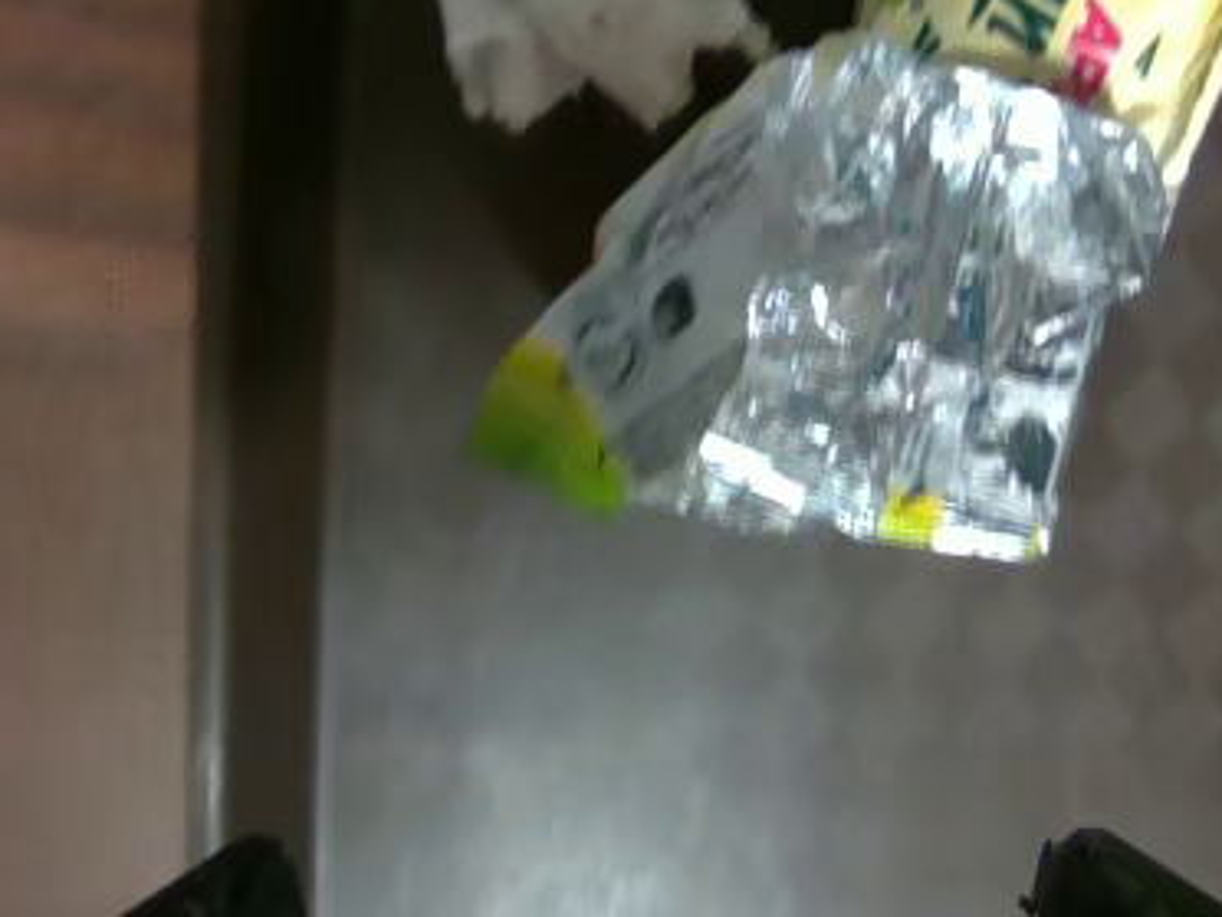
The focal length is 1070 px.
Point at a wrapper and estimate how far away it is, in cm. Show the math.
Pixel: (799, 366)
Edge pixels: (746, 526), (919, 61)
Span in the image = √((919 - 746)² + (526 - 61)²) = 496 px
Real span ≈ 5.6 cm
Distance from the camera = focal length × real span / span in the image = 1070 × 5.6 / 496 = 12.1 cm
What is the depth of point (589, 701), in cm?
16.8
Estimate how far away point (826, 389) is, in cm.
12.2
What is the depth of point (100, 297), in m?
0.15
